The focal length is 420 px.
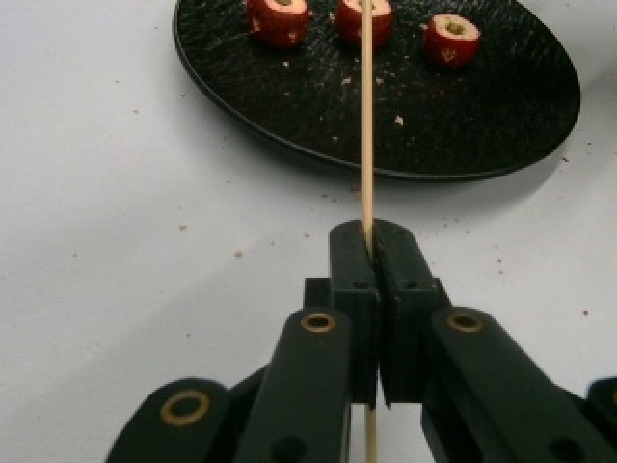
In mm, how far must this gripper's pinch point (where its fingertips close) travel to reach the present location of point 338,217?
59

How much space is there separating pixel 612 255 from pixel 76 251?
21.5 centimetres

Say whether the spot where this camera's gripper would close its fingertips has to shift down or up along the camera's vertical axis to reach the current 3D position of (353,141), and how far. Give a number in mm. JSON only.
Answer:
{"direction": "up", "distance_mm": 45}

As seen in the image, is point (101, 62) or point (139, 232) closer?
point (139, 232)

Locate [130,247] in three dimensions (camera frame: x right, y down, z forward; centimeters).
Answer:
(-6.4, 0.6, 15.3)

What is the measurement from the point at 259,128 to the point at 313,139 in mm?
21

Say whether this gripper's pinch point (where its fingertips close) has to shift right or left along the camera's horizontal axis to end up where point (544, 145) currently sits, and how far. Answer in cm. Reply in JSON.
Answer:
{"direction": "right", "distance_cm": 8.9}

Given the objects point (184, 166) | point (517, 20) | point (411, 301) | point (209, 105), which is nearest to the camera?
point (411, 301)

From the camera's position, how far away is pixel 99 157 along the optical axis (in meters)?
0.175

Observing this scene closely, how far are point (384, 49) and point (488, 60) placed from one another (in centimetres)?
6.0

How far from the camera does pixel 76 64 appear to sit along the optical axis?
0.678 ft

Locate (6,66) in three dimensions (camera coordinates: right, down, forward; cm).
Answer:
(-14.1, -7.7, 20.1)

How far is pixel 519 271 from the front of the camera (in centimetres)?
16.5

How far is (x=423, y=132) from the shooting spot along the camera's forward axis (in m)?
0.188

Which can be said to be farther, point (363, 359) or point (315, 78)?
point (315, 78)

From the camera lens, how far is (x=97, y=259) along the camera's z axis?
14.9 cm

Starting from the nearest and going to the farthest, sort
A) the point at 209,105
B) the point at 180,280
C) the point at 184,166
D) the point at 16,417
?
the point at 16,417 < the point at 180,280 < the point at 184,166 < the point at 209,105

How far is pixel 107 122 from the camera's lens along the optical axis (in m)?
0.187

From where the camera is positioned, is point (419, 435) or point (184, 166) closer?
point (419, 435)

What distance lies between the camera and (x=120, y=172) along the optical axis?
6.77 inches

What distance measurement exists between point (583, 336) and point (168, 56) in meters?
0.227

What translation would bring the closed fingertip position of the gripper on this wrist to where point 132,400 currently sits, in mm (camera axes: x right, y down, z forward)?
(-66, 42, 11)

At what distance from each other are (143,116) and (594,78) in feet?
0.878

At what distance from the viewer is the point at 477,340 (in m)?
0.064

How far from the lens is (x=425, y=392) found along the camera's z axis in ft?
0.251

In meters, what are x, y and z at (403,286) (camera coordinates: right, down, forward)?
(0.018, 0.010, 0.076)

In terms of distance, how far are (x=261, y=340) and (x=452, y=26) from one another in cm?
19.2
